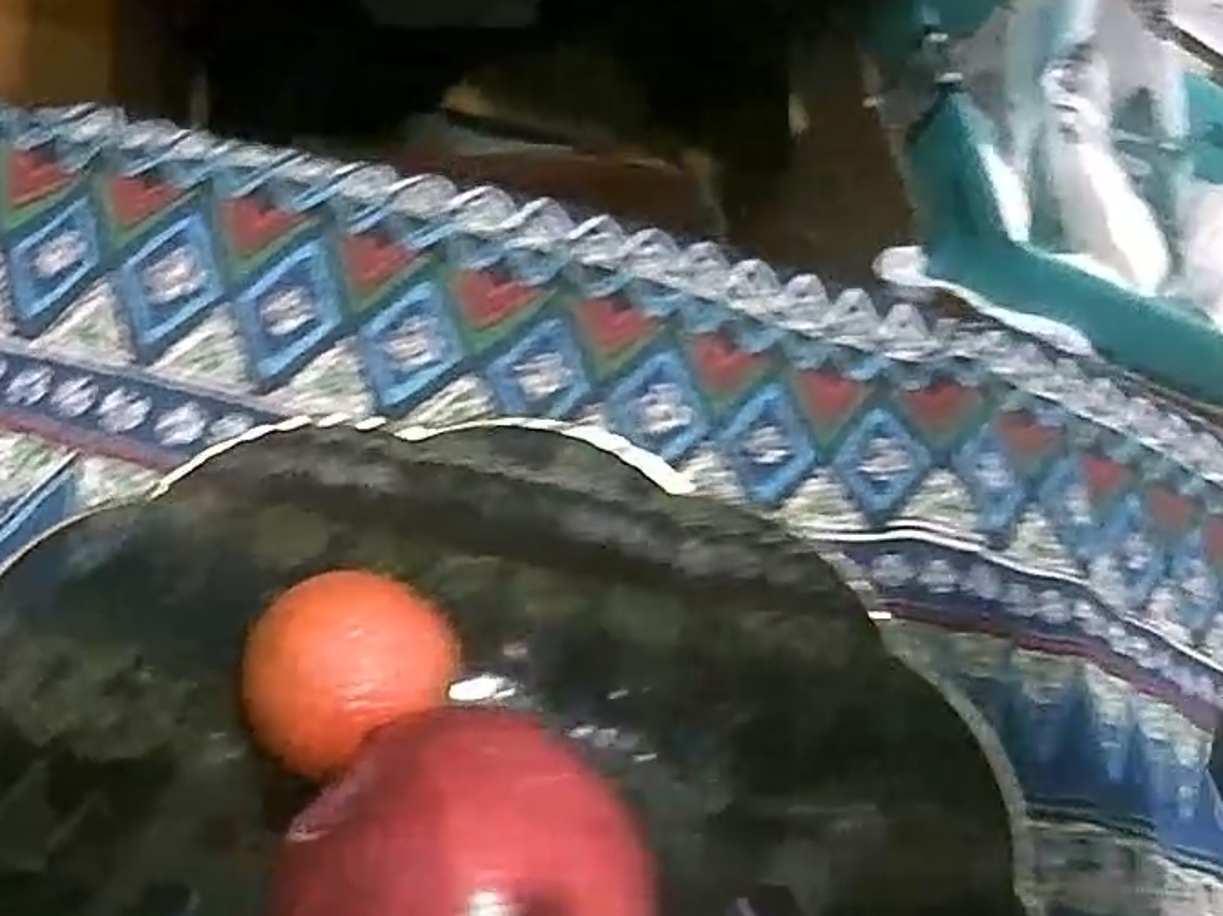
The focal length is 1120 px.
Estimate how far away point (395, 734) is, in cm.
20.1
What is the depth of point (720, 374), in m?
0.323
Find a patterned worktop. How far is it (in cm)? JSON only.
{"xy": [650, 371], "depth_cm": 31.8}
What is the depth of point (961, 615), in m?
0.288
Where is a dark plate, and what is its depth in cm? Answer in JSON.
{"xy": [30, 772], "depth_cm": 24.2}
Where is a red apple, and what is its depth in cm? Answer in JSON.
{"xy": [468, 907], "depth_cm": 18.0}
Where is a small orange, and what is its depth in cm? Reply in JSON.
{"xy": [349, 663], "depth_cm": 22.7}
